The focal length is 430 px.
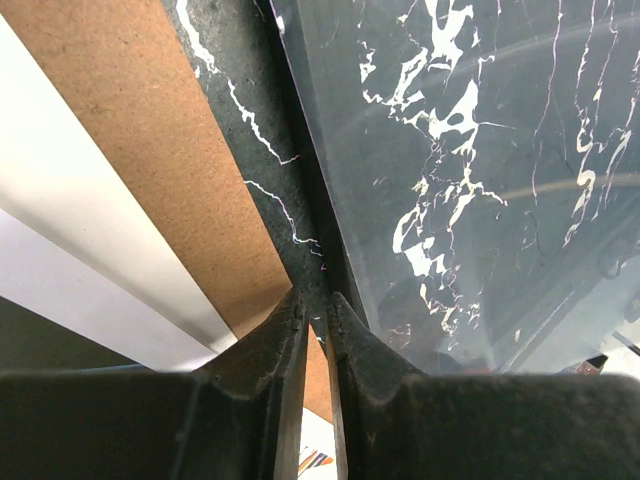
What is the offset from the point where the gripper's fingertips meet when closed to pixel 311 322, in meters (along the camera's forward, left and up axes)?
(0.024, 0.002, -0.014)

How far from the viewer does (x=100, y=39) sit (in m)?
0.082

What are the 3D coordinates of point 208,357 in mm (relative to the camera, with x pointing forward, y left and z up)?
(144, 37, -39)

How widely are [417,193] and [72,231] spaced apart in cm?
12.4

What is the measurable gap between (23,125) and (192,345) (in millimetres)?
79

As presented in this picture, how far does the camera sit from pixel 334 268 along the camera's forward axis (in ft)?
0.539

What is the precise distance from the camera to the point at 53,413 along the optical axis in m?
0.032

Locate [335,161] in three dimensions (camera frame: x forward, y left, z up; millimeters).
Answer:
(137, -5, 25)

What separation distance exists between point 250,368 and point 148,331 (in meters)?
0.057

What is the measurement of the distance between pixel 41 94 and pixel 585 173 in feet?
1.004

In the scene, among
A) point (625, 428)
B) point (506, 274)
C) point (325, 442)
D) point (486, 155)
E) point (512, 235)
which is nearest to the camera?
point (625, 428)

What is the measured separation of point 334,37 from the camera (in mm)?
114

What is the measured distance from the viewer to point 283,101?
0.115 meters

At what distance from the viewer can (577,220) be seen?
320 mm

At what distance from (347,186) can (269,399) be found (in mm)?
94

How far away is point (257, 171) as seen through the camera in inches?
4.82

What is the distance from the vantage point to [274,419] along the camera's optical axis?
68mm

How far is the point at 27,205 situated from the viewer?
87 mm

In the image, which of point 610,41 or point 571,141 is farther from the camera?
point 571,141

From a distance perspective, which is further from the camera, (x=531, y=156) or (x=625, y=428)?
(x=531, y=156)

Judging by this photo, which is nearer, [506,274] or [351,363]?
[351,363]

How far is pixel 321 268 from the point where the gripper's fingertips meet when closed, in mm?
15

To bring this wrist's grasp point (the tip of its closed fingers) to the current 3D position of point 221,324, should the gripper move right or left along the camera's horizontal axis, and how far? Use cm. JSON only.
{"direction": "left", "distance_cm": 3.0}

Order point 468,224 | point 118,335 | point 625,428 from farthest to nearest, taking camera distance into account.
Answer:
point 468,224, point 118,335, point 625,428

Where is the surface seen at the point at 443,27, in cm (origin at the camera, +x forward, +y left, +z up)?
(13.8, -4.0, 6.8)

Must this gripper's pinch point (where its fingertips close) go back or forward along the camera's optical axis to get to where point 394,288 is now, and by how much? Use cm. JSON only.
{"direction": "forward", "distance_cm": 5.2}
